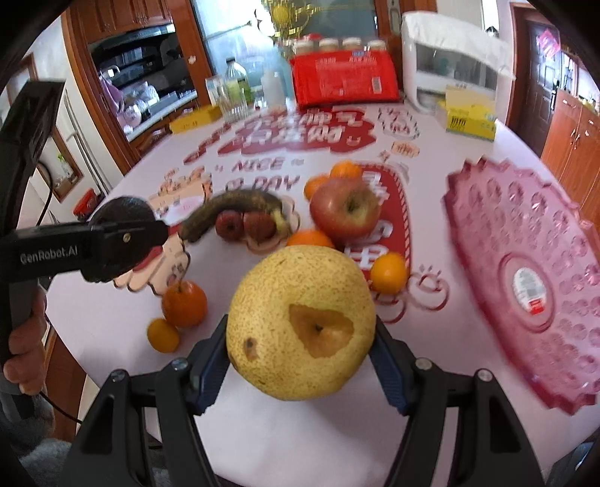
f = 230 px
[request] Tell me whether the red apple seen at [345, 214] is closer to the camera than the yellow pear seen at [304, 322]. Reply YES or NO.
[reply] NO
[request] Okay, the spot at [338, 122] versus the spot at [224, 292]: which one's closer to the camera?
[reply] The spot at [224, 292]
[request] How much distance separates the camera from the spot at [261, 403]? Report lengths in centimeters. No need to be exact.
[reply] 15 centimetres
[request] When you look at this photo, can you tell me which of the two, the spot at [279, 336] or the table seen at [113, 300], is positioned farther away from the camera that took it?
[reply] The table seen at [113, 300]
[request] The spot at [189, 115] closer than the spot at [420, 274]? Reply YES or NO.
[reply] NO
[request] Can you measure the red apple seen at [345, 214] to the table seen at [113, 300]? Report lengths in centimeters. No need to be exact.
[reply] 31 centimetres
